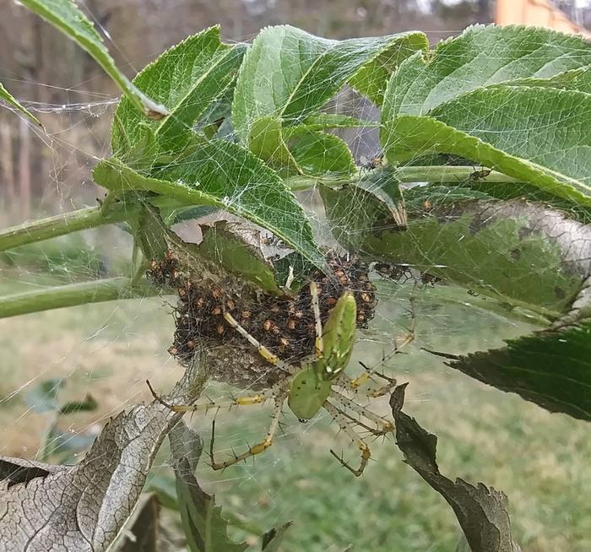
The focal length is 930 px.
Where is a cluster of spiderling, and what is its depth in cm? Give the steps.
Position in the image: (259, 311)
Endpoints: (175, 316), (376, 302)
Apparent span = sqrt((376 - 175)^2 + (316 - 302)^2) = 201 px
True span: about 3.4 cm
Distance from the camera = focal length * true span / apparent span = 930 * 3.4 / 201 = 15.7 cm
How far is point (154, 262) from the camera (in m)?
0.16
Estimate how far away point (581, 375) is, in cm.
14.2
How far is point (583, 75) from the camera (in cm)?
14.8
